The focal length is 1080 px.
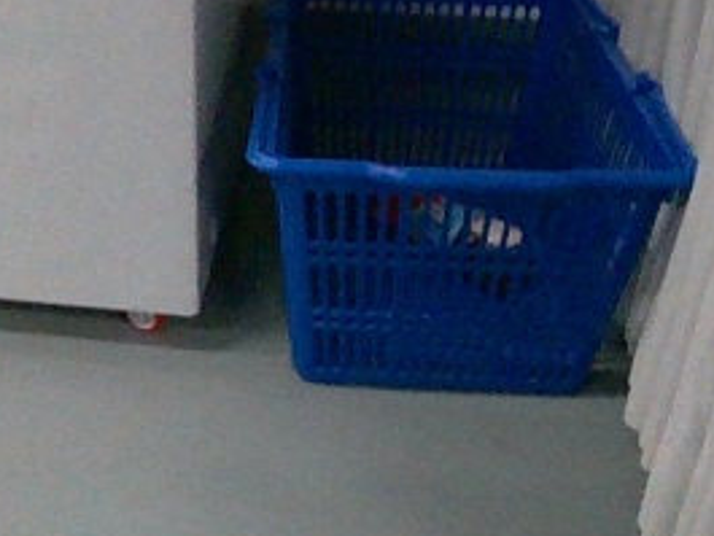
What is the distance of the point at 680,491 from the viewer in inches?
30.39

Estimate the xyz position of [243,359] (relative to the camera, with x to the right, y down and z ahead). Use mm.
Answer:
(-103, 82, 967)

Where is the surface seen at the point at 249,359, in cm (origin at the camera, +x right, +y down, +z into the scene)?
(-9.9, 8.2, 96.7)

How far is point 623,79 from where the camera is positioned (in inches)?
36.00

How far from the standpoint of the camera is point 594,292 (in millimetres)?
906

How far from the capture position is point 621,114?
3.001 ft

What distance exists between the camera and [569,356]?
949mm

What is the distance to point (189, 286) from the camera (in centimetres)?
92.7

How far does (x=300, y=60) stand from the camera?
1107mm

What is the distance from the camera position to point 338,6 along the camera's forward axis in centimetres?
107.9

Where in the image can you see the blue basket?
(459, 227)
